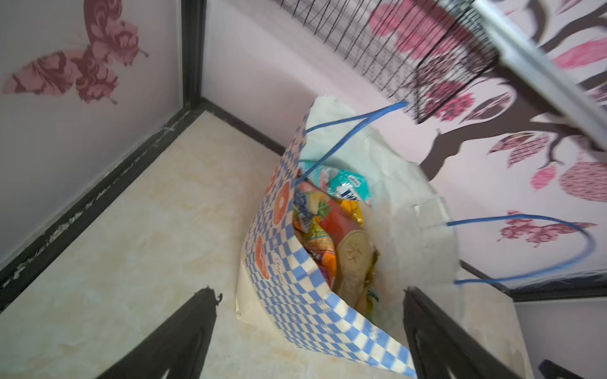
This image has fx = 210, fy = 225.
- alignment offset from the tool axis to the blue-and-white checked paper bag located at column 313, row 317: 0.007 m right / 0.120 m down
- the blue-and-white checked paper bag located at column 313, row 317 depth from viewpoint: 0.210 m
